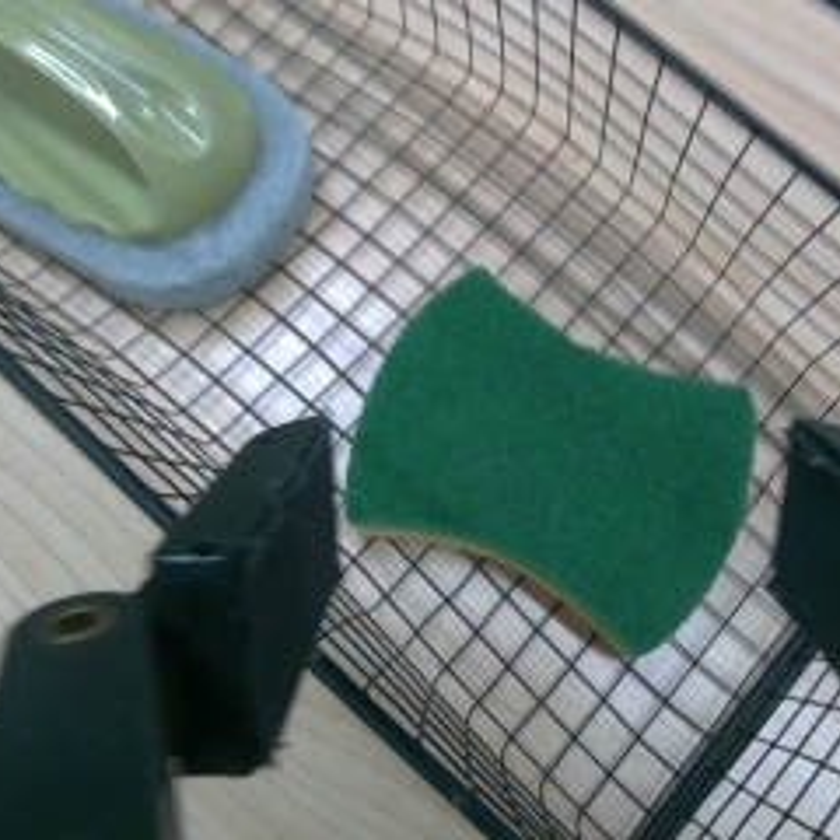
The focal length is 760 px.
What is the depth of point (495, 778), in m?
0.188
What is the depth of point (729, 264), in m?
0.236
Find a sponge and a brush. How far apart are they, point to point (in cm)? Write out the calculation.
Sponge: at (551, 453), depth: about 19.7 cm
Brush: at (82, 141), depth: about 20.4 cm
Difference across the image: about 15.1 cm
Depth difference = 20.4 - 19.7 = 0.7 cm
Total distance = sqrt(difference across the image^2 + depth difference^2) = sqrt(15.1^2 + 0.7^2) = 15.1 cm
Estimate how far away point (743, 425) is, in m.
0.199
